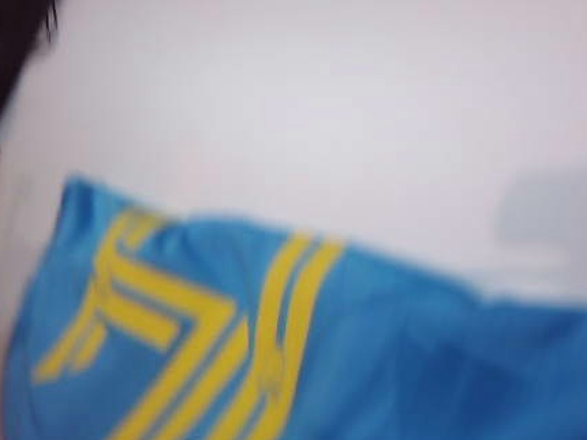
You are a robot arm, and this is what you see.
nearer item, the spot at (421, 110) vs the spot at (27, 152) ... the spot at (421, 110)
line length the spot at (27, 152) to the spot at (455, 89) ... 52.1 centimetres
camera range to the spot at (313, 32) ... 33.5 centimetres
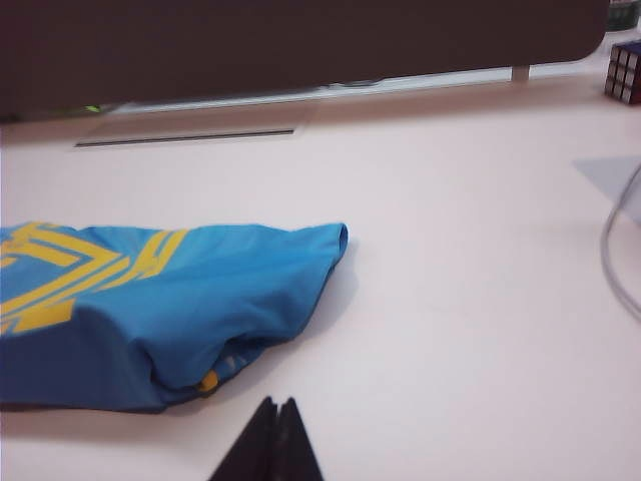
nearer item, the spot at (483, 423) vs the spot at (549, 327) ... the spot at (483, 423)
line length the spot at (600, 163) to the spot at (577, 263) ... 17.5 centimetres
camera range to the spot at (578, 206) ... 42.2 centimetres
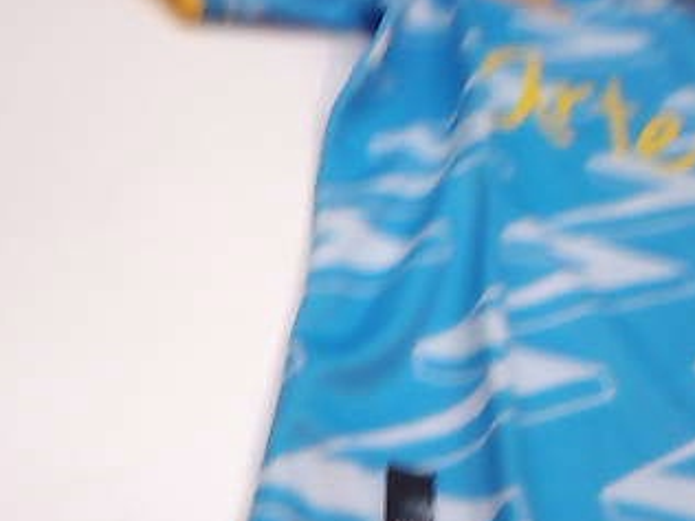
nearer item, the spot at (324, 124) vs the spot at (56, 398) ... the spot at (56, 398)
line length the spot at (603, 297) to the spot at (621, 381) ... 4.3 centimetres
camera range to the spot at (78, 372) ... 29.7 centimetres
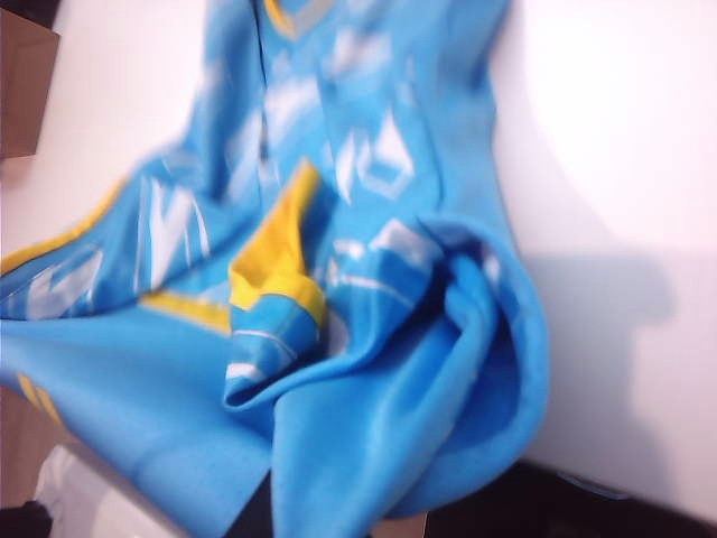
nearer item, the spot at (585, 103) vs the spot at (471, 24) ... the spot at (585, 103)
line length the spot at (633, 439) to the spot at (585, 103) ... 13.4 centimetres
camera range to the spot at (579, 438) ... 19.3 centimetres
